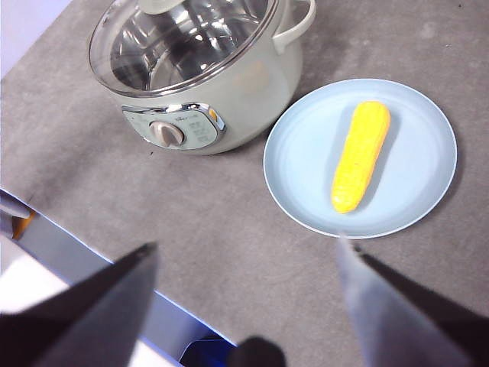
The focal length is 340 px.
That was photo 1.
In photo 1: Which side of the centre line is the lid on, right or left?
Left.
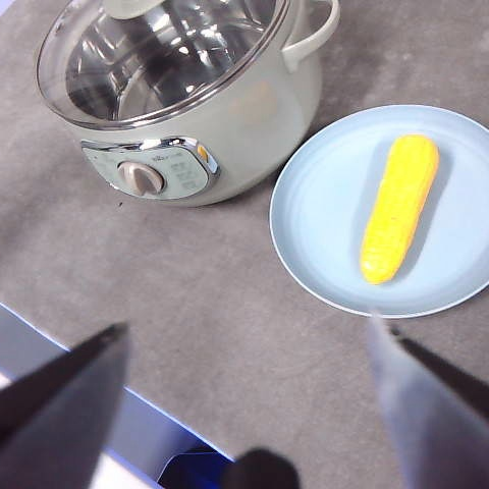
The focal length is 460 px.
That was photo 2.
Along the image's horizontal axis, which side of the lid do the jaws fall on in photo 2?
Right.
